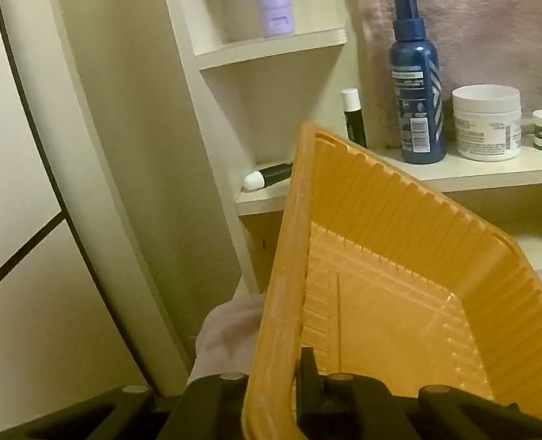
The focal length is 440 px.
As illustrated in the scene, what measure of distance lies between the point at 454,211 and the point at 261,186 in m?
0.17

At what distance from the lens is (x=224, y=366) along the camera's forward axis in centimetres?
33.5

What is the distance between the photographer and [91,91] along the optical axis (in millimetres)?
448

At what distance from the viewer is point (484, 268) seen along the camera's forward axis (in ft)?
1.11

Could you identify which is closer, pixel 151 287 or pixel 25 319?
pixel 25 319

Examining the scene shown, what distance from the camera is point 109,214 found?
478 millimetres

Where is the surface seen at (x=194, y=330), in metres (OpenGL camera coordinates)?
(-0.106, -0.151, -0.589)

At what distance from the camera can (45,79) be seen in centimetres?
41.0

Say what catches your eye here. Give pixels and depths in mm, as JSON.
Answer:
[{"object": "blue spray bottle", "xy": [413, 80], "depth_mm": 344}, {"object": "orange ribbed plastic tray", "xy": [395, 288], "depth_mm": 324}, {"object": "white jar", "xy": [485, 122], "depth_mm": 338}, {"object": "cream shelf", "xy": [538, 164], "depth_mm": 332}]

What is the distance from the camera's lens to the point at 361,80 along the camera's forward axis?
408 mm

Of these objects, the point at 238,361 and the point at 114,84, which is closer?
the point at 238,361

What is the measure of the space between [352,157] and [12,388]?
0.37 meters

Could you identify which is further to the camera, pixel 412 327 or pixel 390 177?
pixel 390 177

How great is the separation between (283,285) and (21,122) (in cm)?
39.9

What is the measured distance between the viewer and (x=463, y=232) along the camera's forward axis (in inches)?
13.25

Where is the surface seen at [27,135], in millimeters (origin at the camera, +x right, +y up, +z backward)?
(-261, 94, -417)

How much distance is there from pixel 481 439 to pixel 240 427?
0.183 ft

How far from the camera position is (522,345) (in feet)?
0.86
